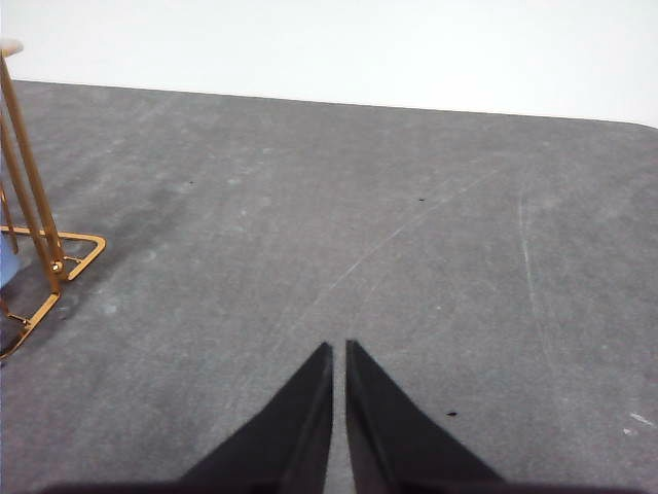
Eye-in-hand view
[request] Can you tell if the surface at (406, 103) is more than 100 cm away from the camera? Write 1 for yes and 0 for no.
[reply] 0
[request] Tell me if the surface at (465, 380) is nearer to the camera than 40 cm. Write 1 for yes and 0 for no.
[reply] 1
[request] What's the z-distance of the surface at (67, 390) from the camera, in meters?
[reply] The camera is 0.246 m from the surface at (67, 390).
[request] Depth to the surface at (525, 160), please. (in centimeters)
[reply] I'd estimate 54.8 cm.
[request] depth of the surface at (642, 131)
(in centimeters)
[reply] Roughly 66.4 cm.
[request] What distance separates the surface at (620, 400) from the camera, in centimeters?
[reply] 26.1 cm, roughly.
